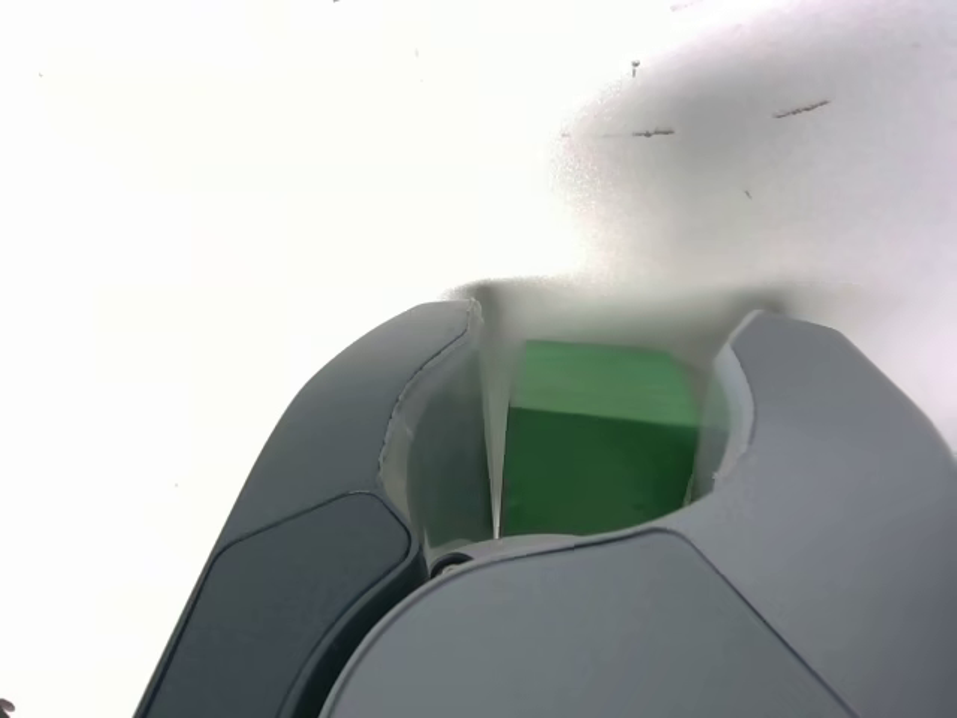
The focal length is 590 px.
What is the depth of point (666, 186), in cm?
13.7
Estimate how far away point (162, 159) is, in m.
0.154
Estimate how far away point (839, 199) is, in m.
0.132
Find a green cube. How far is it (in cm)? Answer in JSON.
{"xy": [603, 418], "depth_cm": 12.0}
